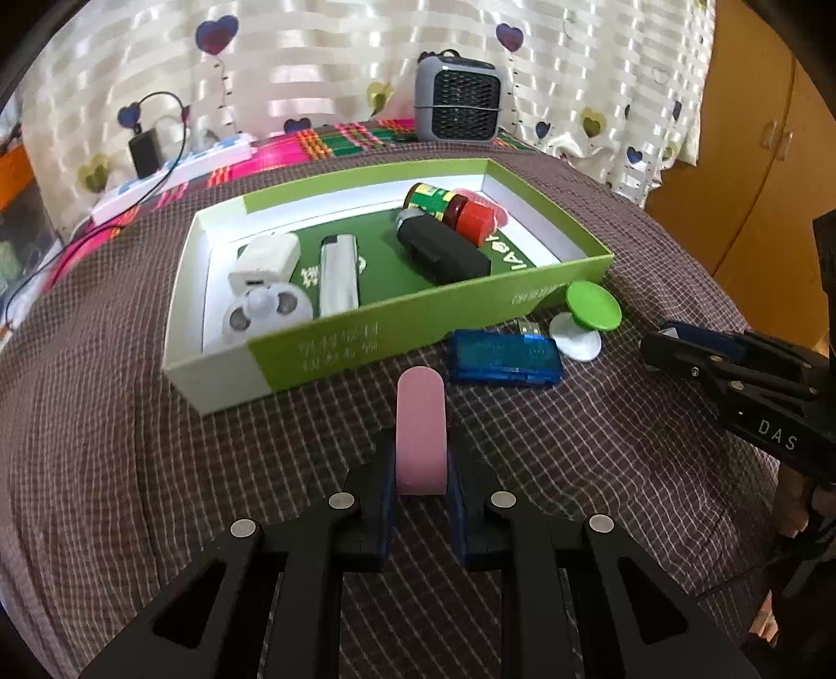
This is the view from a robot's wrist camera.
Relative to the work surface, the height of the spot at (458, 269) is 0.025 metres.
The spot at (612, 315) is 0.029 metres above the work surface.
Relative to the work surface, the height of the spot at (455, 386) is 0.000 metres.
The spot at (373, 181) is 0.025 metres above the work surface.
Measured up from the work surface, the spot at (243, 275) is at 0.020 metres.
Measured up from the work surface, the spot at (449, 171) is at 0.027 metres.
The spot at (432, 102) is 0.065 metres above the work surface.
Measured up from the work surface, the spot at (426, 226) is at 0.029 metres.
